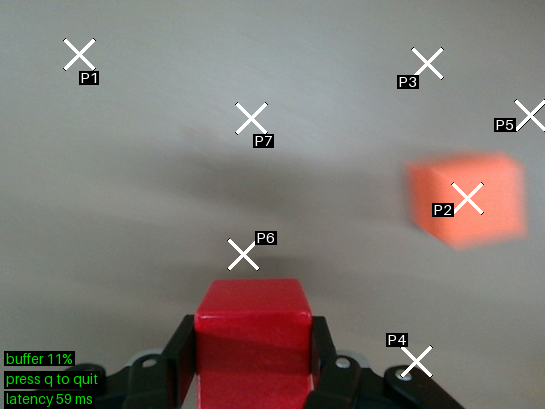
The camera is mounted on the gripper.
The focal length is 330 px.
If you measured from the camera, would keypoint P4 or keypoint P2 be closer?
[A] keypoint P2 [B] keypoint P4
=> [A]
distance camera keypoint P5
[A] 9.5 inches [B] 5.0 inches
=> [A]
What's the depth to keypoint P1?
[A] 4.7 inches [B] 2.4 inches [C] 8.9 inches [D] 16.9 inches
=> [C]
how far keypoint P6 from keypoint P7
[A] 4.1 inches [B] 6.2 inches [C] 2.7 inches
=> [A]
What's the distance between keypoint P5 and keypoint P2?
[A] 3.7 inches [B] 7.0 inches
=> [A]
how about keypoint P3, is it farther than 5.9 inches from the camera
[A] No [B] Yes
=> [B]
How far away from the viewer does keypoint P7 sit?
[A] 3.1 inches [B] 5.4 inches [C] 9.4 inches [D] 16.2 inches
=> [C]
